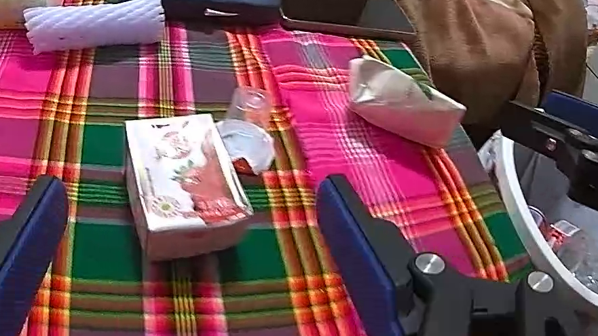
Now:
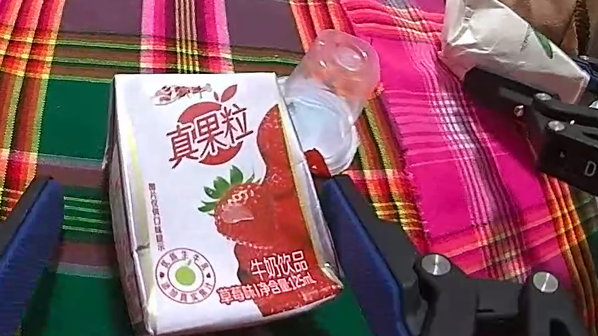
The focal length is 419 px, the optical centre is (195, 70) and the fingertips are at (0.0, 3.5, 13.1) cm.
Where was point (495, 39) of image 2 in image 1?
[387, 92]
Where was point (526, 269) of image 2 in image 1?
[414, 236]
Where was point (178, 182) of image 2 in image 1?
[161, 166]
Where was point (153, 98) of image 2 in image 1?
[147, 132]
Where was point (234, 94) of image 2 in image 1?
[187, 124]
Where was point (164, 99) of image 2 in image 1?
[150, 127]
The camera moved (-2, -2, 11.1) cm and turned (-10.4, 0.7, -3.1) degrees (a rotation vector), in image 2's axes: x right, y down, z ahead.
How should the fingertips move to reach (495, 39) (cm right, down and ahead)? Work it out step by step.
Match in image 1: (387, 92)
Lens distortion: too large to triangulate
Depth ≈ 16.3 cm
Right of the camera ≈ 14.5 cm
Down from the camera ≈ -1.5 cm
From the fingertips = (right, down, depth) − fingertips = (14.5, -1.5, 16.3) − (0.0, 3.5, 13.1) = (14.5, -5.0, 3.2) cm
Would closing now pinch that exact spot? no
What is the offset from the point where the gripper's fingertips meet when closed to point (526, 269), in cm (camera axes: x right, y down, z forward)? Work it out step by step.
Match in image 1: (414, 236)
Lens distortion: too large to triangulate
Depth ≈ 12.7 cm
Right of the camera ≈ 14.9 cm
Down from the camera ≈ 8.9 cm
From the fingertips = (right, down, depth) − fingertips = (14.9, 8.9, 12.7) − (0.0, 3.5, 13.1) = (14.9, 5.4, -0.4) cm
Would closing now pinch that exact spot? no
